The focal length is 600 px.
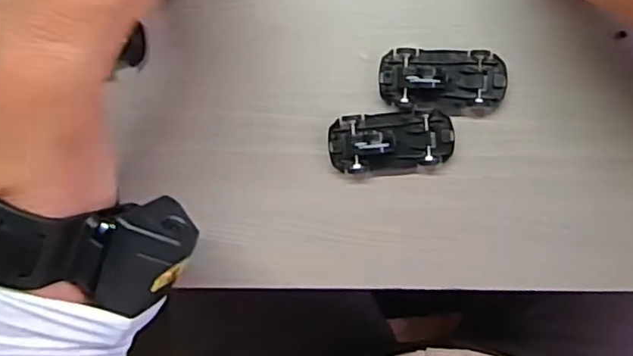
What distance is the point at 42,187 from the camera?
0.867 feet

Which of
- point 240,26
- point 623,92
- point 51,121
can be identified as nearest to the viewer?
point 51,121

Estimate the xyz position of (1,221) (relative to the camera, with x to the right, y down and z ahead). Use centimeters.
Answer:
(-13.0, 1.7, 26.8)

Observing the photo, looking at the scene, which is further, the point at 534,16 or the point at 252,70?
the point at 252,70

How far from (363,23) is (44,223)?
17.6cm

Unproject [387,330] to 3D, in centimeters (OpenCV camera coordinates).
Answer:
(7.2, 15.3, 60.7)

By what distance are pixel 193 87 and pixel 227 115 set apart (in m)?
0.023

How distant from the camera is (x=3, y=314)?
0.283 metres

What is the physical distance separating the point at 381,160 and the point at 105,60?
0.140m

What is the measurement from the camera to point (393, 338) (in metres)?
0.605

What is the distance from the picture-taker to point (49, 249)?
277 millimetres

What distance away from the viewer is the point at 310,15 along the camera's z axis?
317 mm

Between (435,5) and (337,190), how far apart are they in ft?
0.364

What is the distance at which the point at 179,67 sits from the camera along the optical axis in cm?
32.8

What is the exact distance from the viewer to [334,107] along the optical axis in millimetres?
319

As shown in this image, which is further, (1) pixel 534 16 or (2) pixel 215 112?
(2) pixel 215 112

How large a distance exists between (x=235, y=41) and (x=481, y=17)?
13.2 cm

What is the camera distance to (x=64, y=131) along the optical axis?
25.6 centimetres

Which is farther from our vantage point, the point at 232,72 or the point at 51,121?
the point at 232,72

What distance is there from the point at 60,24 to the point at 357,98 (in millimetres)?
144

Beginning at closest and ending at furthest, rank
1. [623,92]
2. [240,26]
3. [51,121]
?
[51,121]
[623,92]
[240,26]

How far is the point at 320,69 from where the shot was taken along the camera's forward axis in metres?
0.320

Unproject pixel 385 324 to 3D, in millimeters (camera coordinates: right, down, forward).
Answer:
(71, 147, 607)
